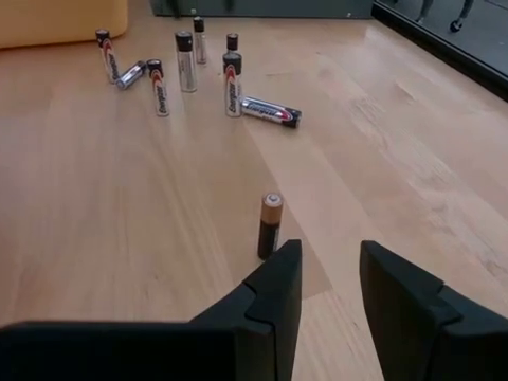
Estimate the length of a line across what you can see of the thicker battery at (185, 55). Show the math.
True size ≈ 5.1 cm
Edge pixels: (183, 31), (189, 93)
Apparent size = √((189 − 183)² + (93 − 31)²) = 62 px
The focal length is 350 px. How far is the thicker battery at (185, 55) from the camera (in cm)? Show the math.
Distance = focal length × true size / apparent size = 350 × 5.1 / 62 = 28.8 cm
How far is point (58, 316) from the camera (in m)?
0.150
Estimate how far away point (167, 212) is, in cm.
20.3
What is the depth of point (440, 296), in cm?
6.9
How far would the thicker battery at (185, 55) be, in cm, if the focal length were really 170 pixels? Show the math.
Distance = focal length × true size / apparent size = 170 × 5.1 / 62 = 14.0 cm
